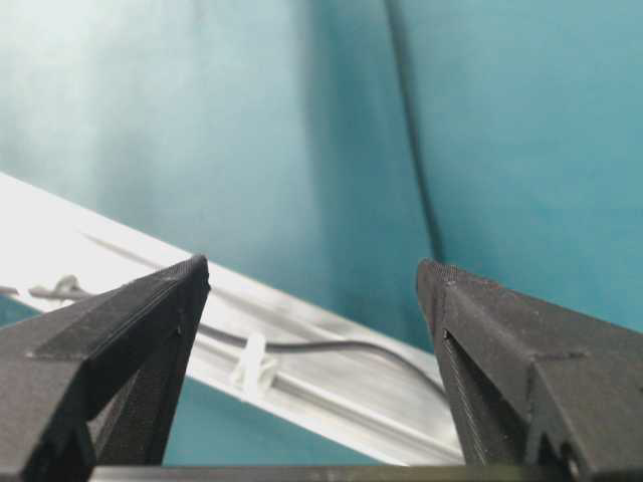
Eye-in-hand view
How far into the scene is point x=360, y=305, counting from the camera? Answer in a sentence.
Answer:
It's 38.1 cm away.
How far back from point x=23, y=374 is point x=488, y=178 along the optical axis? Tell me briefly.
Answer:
32.2 cm more distance.
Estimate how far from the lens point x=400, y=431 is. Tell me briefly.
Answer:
Close to 35.6 cm.
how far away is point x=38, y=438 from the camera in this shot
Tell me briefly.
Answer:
Approximately 6.9 cm.
